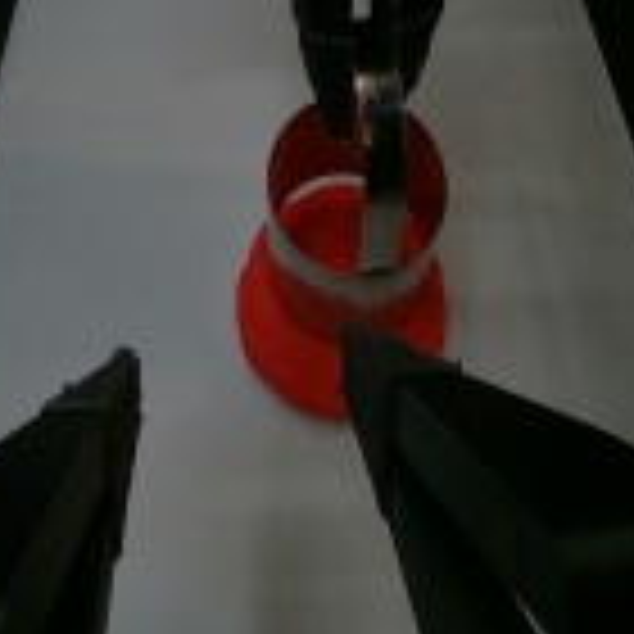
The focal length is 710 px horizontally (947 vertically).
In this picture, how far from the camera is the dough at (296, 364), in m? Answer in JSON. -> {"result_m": 0.227}
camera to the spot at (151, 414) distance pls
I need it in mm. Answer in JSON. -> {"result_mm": 233}
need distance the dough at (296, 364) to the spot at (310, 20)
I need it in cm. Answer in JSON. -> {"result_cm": 8.0}
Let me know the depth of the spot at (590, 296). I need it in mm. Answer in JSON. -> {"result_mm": 256}
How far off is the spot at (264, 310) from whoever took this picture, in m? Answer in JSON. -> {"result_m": 0.233}
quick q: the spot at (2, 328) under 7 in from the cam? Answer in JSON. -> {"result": false}
